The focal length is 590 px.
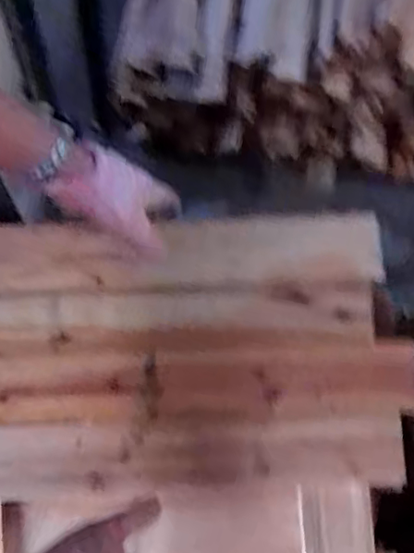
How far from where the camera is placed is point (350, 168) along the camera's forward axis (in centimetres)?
158.8

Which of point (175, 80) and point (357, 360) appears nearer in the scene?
point (357, 360)

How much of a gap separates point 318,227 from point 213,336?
0.537 ft

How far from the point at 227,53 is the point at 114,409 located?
1112 millimetres

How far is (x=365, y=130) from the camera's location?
151.5 centimetres

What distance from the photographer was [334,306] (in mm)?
638

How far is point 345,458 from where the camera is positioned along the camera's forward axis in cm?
58.5

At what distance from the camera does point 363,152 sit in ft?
5.098

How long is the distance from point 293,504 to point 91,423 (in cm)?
22.0

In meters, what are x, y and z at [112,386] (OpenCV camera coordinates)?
(-0.097, 0.112, 0.589)

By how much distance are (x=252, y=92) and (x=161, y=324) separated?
1000mm

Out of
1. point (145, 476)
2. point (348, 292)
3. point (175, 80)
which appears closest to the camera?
point (145, 476)

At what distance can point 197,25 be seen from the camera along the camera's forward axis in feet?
4.838

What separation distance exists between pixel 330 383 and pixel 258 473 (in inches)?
4.68

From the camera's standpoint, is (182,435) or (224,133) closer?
(182,435)

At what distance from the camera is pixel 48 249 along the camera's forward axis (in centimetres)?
63.9

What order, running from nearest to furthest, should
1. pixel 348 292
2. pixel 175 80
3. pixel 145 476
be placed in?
1. pixel 145 476
2. pixel 348 292
3. pixel 175 80

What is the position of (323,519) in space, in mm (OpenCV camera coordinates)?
(119, 246, 574)

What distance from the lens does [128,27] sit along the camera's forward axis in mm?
1501

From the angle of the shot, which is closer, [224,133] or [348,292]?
[348,292]

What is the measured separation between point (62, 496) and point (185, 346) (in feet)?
0.645

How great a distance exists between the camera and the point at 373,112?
4.870ft

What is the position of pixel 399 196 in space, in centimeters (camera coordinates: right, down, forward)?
(48.9, -19.3, 159.4)
